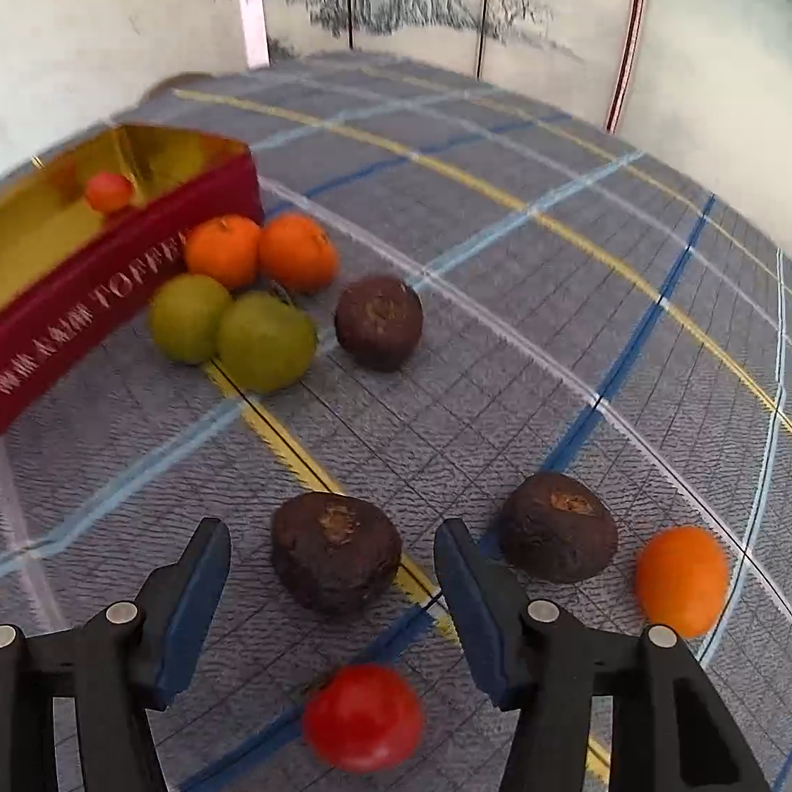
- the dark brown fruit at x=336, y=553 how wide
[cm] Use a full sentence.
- To fit around the dark brown fruit at x=336, y=553, the fingers should spread 4cm.
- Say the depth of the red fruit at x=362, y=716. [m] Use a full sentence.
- The camera sees the red fruit at x=362, y=716 at a depth of 0.09m.
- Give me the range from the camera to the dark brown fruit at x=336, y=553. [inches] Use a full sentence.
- The estimated depth of the dark brown fruit at x=336, y=553 from the camera is 4in.
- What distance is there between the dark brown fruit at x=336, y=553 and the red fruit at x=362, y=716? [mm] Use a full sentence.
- The dark brown fruit at x=336, y=553 and the red fruit at x=362, y=716 are 43mm apart.
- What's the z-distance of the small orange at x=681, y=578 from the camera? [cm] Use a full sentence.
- Measured from the camera, the small orange at x=681, y=578 is 10cm away.
